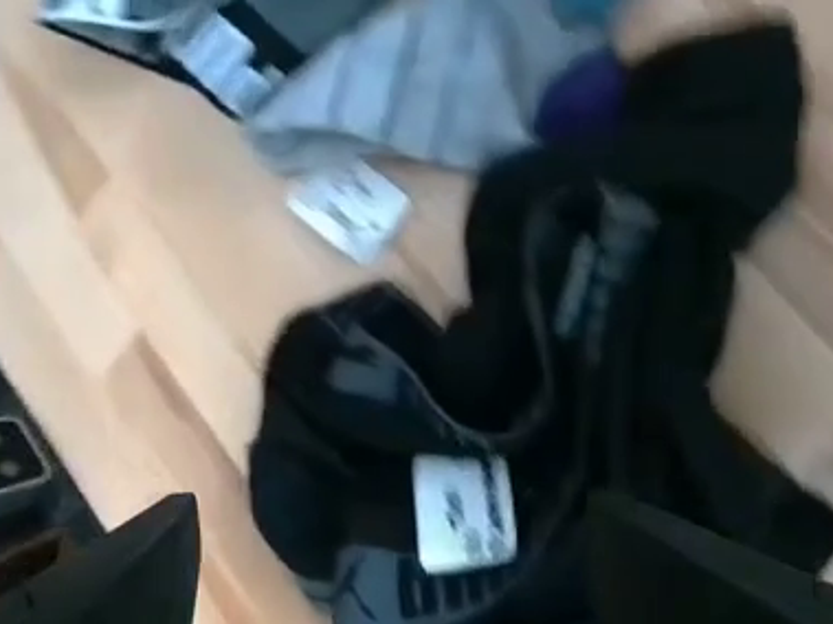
Moving the cloth seen at (554, 381) which way, left or right, would make it less off-centre in the picture?
left
To get the cloth seen at (554, 381) centred in the shot as soon as possible, should the camera turn left or right?
right
